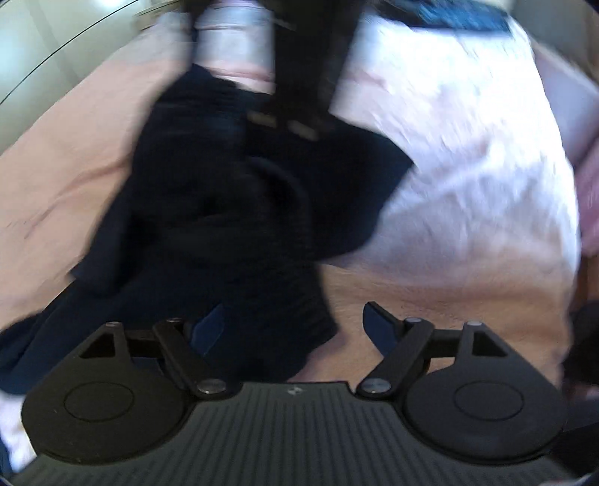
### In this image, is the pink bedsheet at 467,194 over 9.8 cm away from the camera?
Yes

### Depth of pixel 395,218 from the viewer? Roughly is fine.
Seen from the camera, pixel 395,218 lies at a depth of 21 cm.

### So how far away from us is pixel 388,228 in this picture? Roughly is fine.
Seen from the camera, pixel 388,228 lies at a depth of 21 cm.

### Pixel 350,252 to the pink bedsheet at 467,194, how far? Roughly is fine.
As the crow flies, pixel 350,252 to the pink bedsheet at 467,194 is 12 cm.

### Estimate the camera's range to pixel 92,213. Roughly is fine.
Measured from the camera, pixel 92,213 is 28 cm away.

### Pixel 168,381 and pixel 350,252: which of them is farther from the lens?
Looking at pixel 168,381 and pixel 350,252, the one further back is pixel 350,252.

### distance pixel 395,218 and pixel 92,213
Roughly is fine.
The distance of pixel 395,218 from pixel 92,213 is about 35 cm.

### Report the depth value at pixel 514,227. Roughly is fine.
The estimated depth of pixel 514,227 from the camera is 20 cm.

